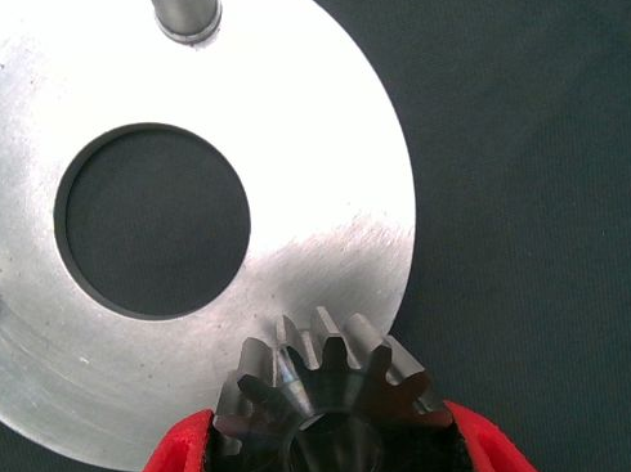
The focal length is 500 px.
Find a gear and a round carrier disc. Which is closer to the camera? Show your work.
Gear: pixel (320, 409), depth ≈ 8.2 cm
Round carrier disc: pixel (34, 75), depth ≈ 12.5 cm
Compare the depths: 8.2 < 12.5
Closer to the camera: gear
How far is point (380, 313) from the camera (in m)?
0.136
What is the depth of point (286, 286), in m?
0.134
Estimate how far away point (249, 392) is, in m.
0.084
